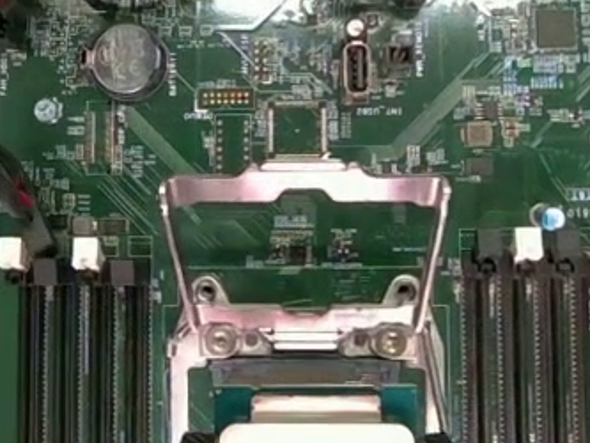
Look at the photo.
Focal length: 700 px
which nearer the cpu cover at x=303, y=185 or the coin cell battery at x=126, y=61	the cpu cover
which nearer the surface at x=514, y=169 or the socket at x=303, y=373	the socket at x=303, y=373
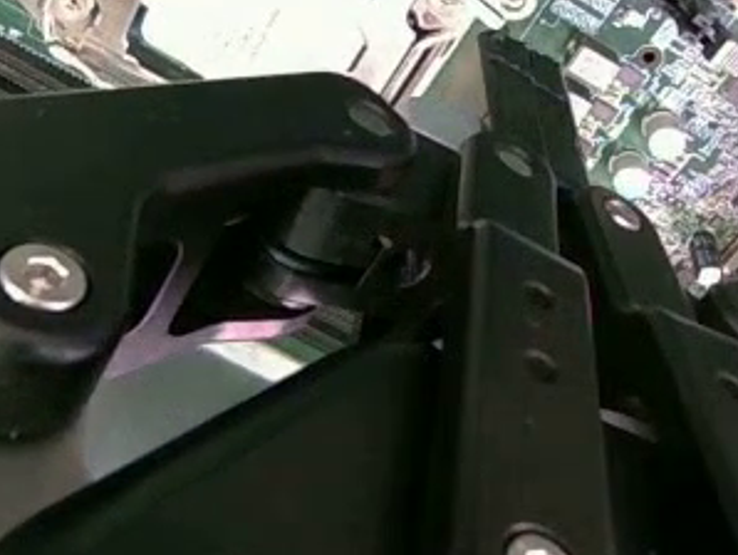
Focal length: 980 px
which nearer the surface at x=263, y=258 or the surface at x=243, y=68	the surface at x=263, y=258
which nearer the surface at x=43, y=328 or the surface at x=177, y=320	the surface at x=43, y=328
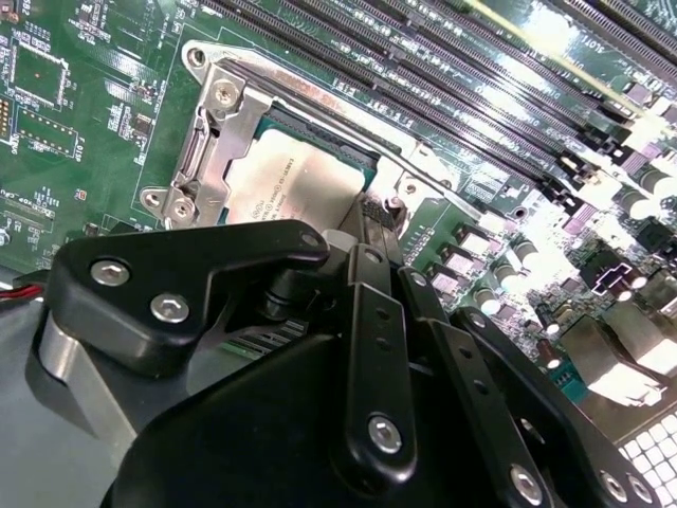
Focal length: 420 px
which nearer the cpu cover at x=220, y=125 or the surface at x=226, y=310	the surface at x=226, y=310
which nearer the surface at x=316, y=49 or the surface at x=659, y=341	the surface at x=316, y=49
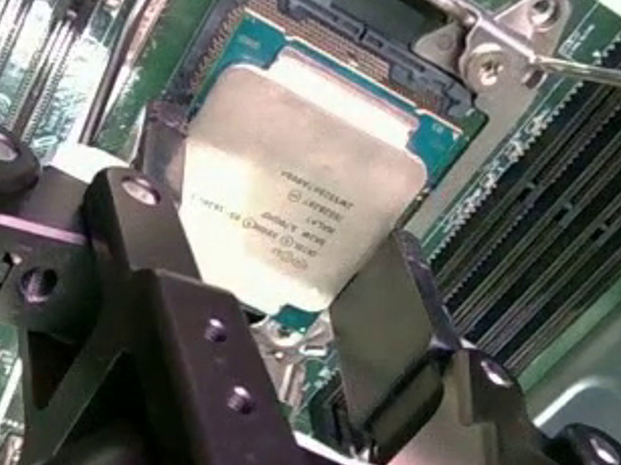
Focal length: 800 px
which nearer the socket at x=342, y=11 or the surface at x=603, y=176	the socket at x=342, y=11
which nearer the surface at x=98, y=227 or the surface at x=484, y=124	the surface at x=98, y=227
